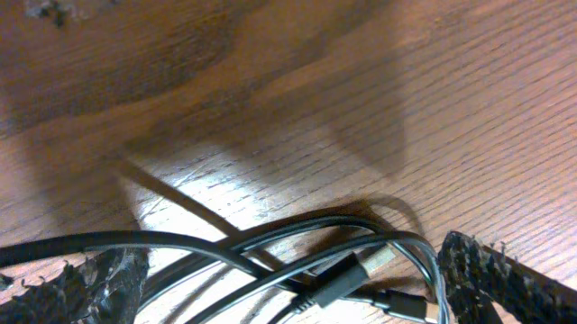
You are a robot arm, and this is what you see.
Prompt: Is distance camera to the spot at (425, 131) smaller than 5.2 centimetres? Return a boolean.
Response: False

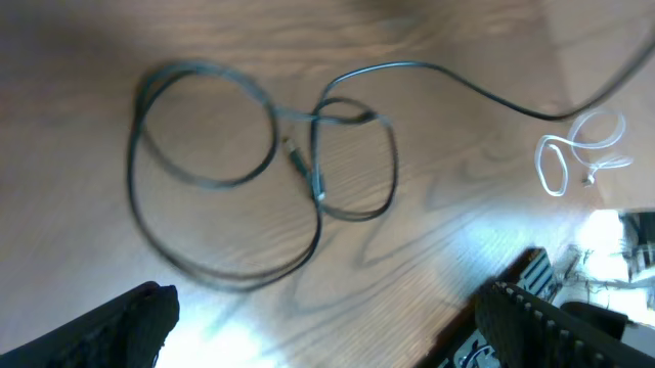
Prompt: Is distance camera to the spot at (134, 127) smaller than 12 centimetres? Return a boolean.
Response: False

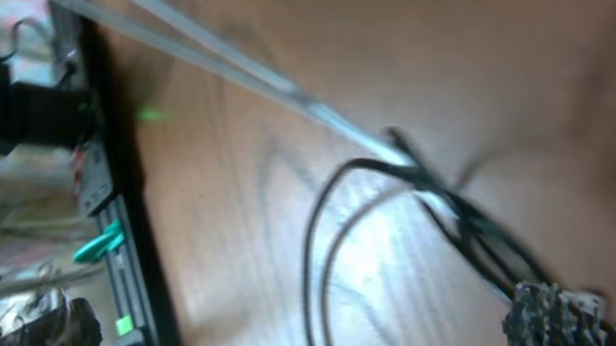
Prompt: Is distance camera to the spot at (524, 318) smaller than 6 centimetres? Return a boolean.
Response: False

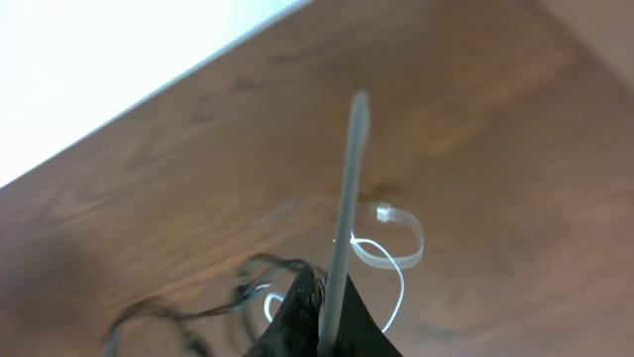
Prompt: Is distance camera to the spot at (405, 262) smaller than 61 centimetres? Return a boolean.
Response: True

